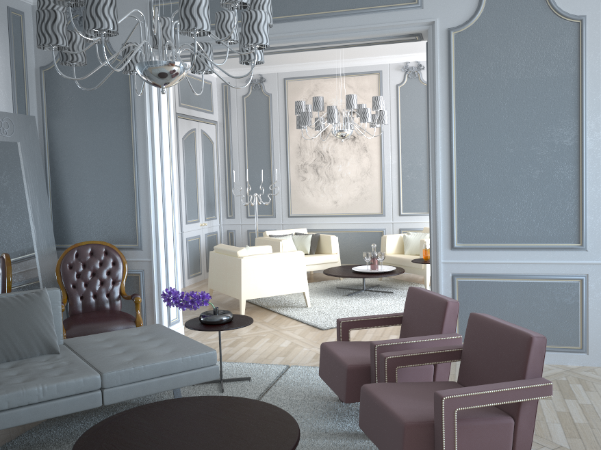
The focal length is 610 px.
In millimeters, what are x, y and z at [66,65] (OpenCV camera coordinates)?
(-1076, -736, 2784)

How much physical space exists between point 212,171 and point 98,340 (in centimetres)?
485

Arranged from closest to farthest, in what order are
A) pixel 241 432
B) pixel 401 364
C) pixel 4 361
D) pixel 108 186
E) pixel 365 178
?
pixel 241 432 → pixel 401 364 → pixel 4 361 → pixel 108 186 → pixel 365 178

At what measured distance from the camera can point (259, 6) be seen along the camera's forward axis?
8.64 ft

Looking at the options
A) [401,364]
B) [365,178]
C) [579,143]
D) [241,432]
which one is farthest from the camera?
[365,178]

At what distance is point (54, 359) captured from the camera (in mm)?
3067

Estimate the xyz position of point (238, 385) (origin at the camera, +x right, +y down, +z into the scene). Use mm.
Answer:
(-373, 965, 3660)

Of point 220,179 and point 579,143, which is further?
point 220,179

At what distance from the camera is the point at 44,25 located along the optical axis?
2.35 m

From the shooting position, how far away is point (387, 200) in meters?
7.74

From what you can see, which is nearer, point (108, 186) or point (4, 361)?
point (4, 361)

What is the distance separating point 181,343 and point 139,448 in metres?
1.01

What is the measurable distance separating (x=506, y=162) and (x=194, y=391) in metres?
2.41

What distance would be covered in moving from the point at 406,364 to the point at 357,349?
520mm

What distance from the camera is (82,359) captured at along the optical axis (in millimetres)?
3072

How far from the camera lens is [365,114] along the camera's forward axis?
6.00 metres

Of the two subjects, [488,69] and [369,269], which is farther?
[369,269]

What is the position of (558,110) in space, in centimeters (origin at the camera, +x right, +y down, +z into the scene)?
(161, -71, 378)

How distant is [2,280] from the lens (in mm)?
4165

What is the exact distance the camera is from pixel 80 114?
4.67 metres

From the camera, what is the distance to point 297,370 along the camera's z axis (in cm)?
391

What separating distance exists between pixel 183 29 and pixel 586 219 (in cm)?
281

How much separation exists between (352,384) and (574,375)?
65.2 inches
